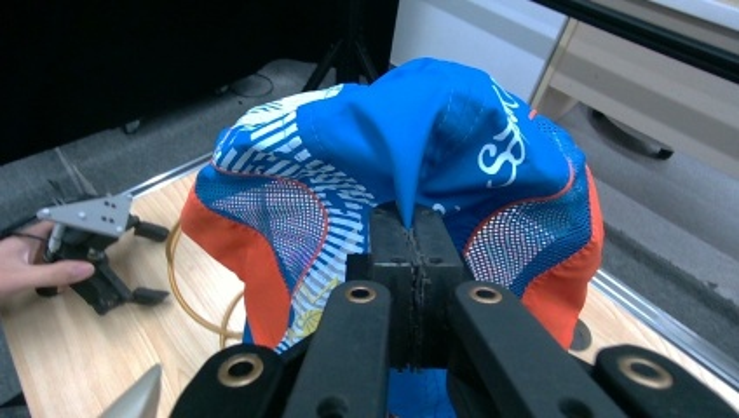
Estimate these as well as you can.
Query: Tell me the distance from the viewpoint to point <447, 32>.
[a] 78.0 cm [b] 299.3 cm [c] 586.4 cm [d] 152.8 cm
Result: d
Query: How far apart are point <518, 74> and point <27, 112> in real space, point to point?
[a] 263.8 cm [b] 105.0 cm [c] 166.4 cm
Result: c
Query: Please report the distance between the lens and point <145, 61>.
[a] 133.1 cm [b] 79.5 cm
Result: a
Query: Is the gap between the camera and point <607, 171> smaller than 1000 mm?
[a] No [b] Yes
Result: a
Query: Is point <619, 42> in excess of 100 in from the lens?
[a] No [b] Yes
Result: a
